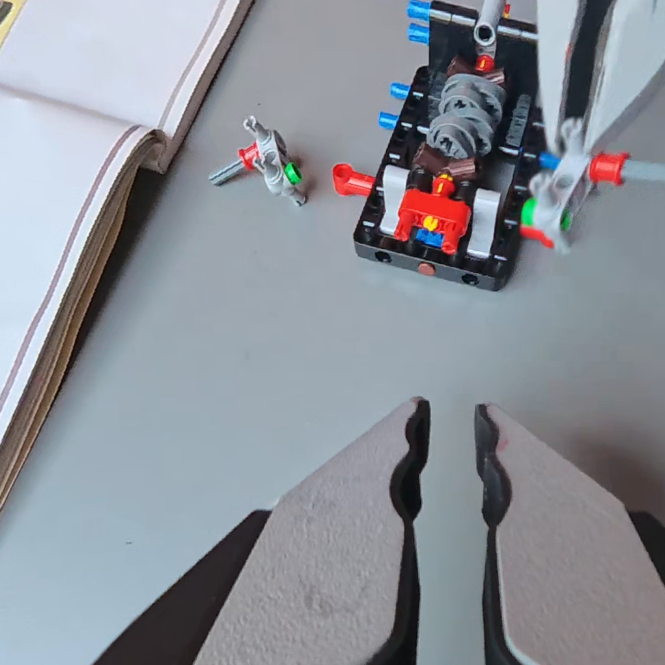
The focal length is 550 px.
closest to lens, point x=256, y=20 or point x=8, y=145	Point x=8, y=145
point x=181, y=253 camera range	9.1in
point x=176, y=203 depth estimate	9.5in
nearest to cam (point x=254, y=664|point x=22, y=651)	Point x=254, y=664
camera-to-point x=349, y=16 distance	10.8in
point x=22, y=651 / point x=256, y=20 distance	10.1in
